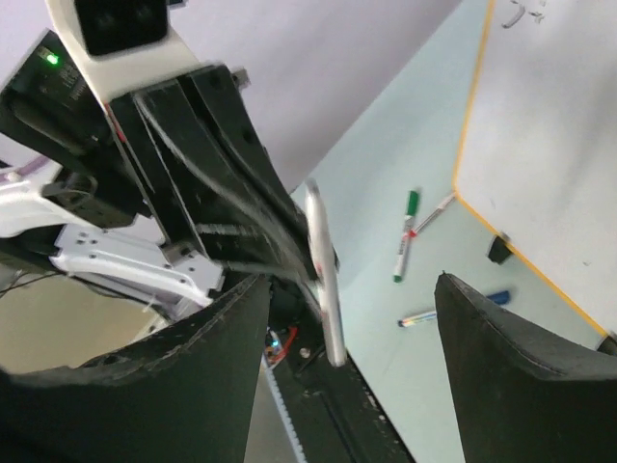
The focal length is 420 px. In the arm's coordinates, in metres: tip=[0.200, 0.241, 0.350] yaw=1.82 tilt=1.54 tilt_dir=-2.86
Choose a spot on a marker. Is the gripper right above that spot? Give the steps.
Marker: at (323, 255)
Where the gripper would land: (573, 434)
Error right in the image ≈ -0.027 m
Error up in the image ≈ 0.029 m
Image right, in the arm's axes = (cos(yaw), sin(yaw)) = (cos(1.82), sin(1.82)) = (-0.247, 0.969)
Image up, in the arm's axes = (-sin(yaw), cos(yaw)) = (-0.969, -0.247)
Move = error right × image right + error up × image up = -0.027 × (-0.247, 0.969) + 0.029 × (-0.969, -0.247) = (-0.021, -0.033) m
New position = tip + move = (0.200, 0.241) + (-0.021, -0.033) = (0.179, 0.208) m
Distance to move = √((-0.021)² + (-0.033)²) = 0.039 m
Lined up (within 0.02 m)? 0.039 ≥ 0.02, so no
